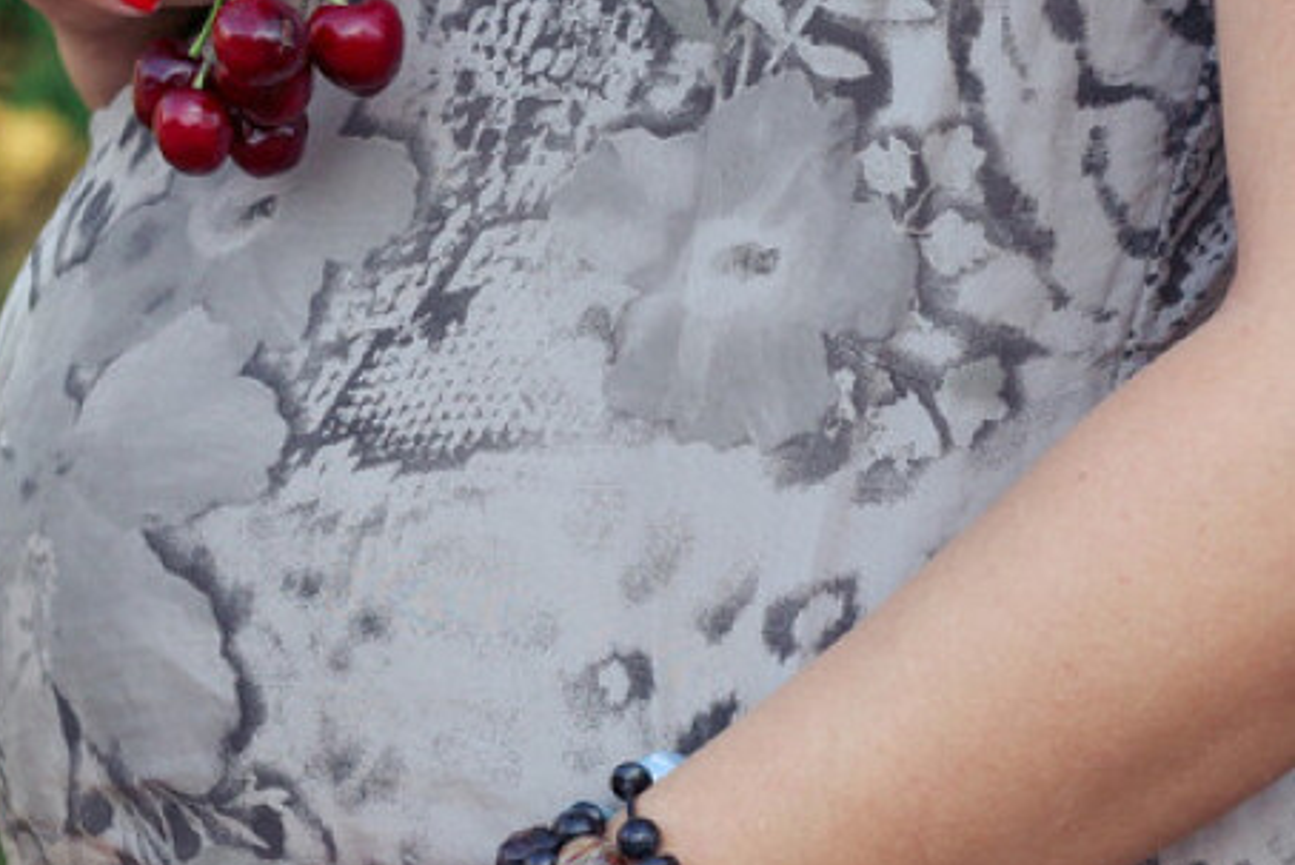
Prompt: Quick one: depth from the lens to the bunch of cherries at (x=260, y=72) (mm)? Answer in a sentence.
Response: In this image, the depth of the bunch of cherries at (x=260, y=72) is roughly 813 millimetres.

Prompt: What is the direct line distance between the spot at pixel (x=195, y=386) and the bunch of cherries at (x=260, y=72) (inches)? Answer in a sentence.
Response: The vector from the spot at pixel (x=195, y=386) to the bunch of cherries at (x=260, y=72) has a length of 3.2 inches.

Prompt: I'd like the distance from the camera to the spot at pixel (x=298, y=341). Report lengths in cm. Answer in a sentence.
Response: The camera is separated from the spot at pixel (x=298, y=341) by 82.8 centimetres.

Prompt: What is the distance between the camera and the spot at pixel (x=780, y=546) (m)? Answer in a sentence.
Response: The depth of the spot at pixel (x=780, y=546) is 0.758 metres.

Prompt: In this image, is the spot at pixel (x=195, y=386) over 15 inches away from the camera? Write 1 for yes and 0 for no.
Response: 1

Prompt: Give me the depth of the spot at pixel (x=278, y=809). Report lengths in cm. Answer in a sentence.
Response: The spot at pixel (x=278, y=809) has a depth from the camera of 81.0 centimetres.

